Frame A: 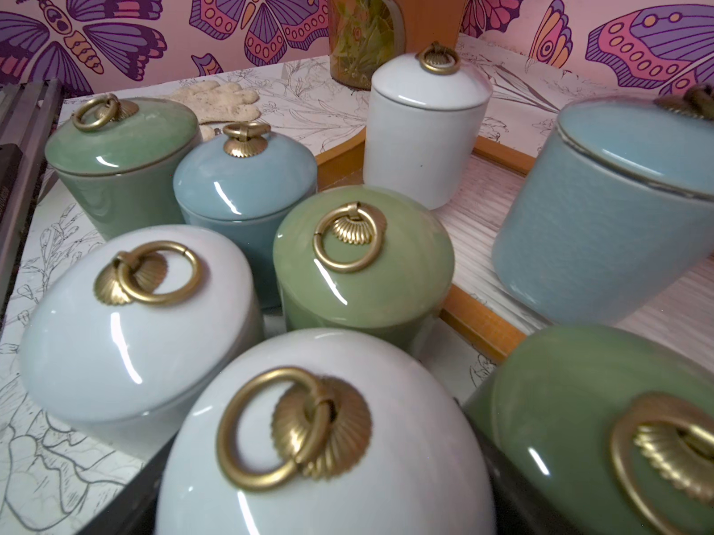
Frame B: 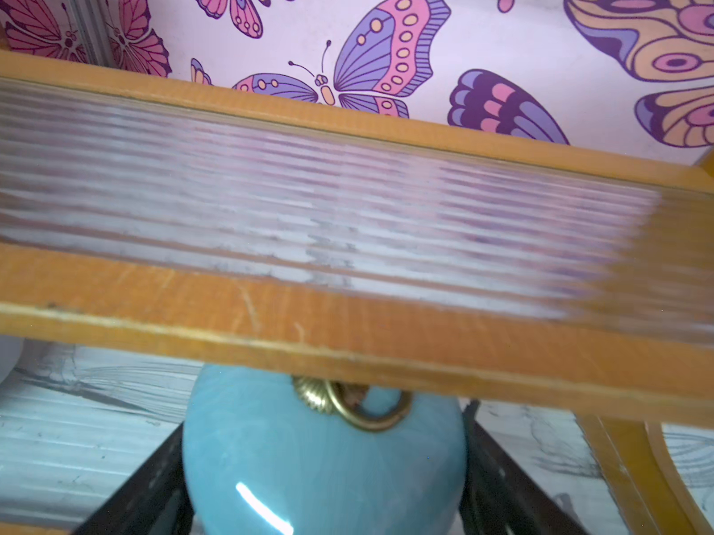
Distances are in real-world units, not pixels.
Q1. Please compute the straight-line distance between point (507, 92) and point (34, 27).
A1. roughly 72.0 centimetres

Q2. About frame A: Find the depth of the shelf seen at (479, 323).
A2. roughly 17.5 centimetres

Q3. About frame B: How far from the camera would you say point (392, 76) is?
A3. roughly 37.3 centimetres

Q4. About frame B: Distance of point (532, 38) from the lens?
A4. roughly 31.3 centimetres

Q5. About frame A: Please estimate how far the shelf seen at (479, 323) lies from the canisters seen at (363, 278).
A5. roughly 9.9 centimetres

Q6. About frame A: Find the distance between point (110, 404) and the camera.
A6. roughly 8.0 centimetres

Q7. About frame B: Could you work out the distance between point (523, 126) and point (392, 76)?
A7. roughly 16.1 centimetres

